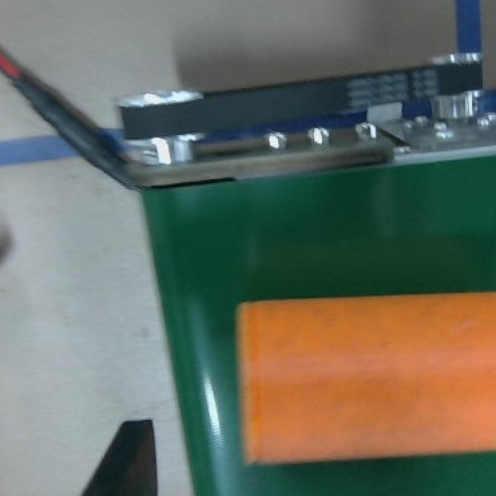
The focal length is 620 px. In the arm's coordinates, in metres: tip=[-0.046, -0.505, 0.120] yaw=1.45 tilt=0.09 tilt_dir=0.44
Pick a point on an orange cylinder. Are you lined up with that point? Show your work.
Orange cylinder: pixel (350, 379)
Going straight down, the gripper lands at: (327, 378)
Gap right in the image ≈ 0.007 m
Gap up in the image ≈ -0.001 m
Image right, in the arm's axes = (cos(yaw), sin(yaw)) = (cos(1.45), sin(1.45)) = (0.121, 0.993)
Image up, in the arm's axes = (-sin(yaw), cos(yaw)) = (-0.993, 0.121)
Move = gap right × image right + gap up × image up = 0.007 × (0.121, 0.993) + (-0.001) × (-0.993, 0.121) = (0.002, 0.007) m
New position = tip + move = (-0.046, -0.505) + (0.002, 0.007) = (-0.044, -0.498) m
Distance to move = √(0.002² + 0.007²) = 0.007 m
Lined up (within 0.02 m)? 0.007 < 0.02, so yes
